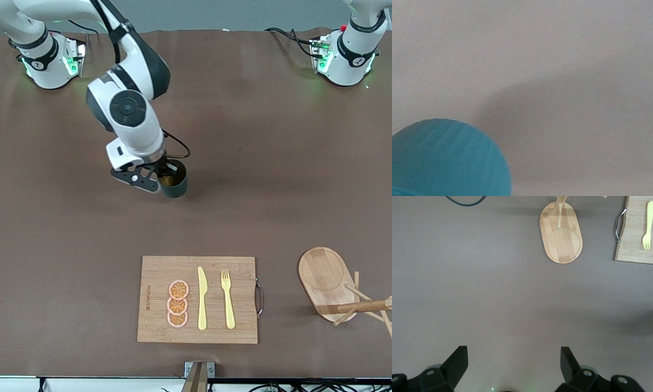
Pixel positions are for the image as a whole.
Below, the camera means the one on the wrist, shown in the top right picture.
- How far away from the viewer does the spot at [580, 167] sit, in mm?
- 289 millimeters
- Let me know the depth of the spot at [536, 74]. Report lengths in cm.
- 27.6 centimeters
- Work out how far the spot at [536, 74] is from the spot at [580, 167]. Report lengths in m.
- 0.079 meters
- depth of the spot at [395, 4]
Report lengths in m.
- 0.267 meters
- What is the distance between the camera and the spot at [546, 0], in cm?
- 26.7 centimeters
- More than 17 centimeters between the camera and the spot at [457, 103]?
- yes
